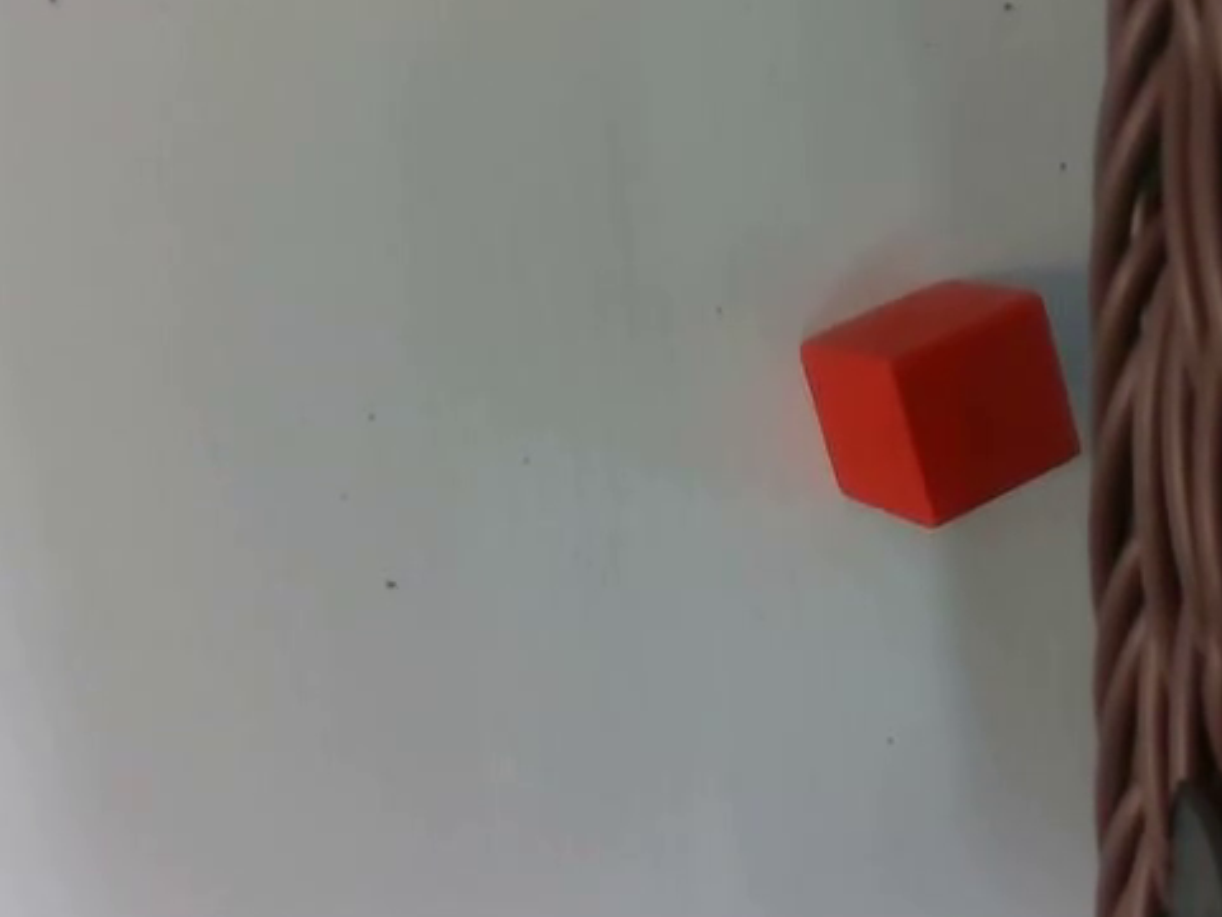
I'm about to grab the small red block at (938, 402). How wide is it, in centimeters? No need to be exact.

Somewhere near 4 cm.

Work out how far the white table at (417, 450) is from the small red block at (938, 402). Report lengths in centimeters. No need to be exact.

I get 8 cm.

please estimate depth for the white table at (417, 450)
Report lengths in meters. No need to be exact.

That's 0.23 m.

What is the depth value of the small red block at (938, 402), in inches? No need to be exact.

The small red block at (938, 402) sits about 9 in away.

